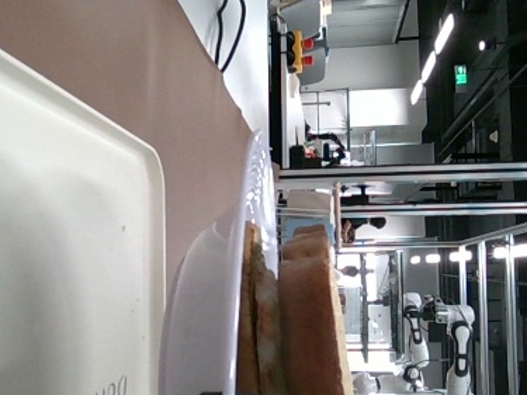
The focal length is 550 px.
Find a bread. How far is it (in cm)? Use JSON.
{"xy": [315, 352], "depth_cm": 17.5}
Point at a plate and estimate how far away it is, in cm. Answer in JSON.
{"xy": [198, 345], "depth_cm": 16.3}
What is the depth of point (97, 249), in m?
0.36
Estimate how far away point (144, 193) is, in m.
0.46
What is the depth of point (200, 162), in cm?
66.8
